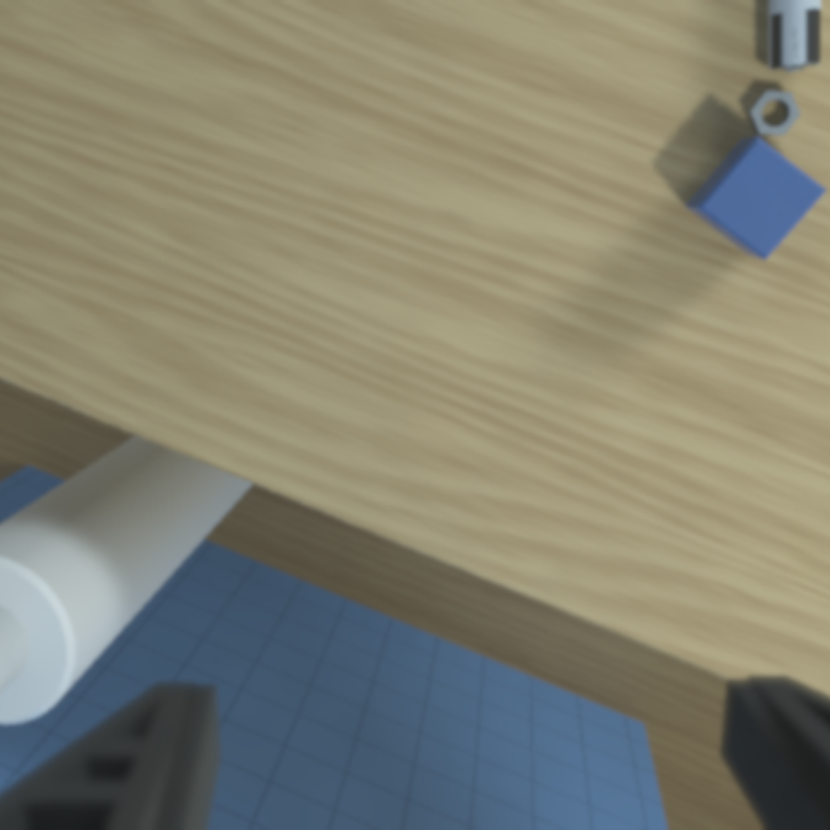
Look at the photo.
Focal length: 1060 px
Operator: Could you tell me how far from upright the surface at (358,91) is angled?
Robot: Approx. 90 degrees.
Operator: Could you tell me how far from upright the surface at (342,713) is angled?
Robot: Approx. 0 degrees.
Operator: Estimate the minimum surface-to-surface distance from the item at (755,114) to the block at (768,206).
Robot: Approx. 0.5 centimetres.
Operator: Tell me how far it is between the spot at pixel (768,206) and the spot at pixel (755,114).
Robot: Approx. 4.3 centimetres.
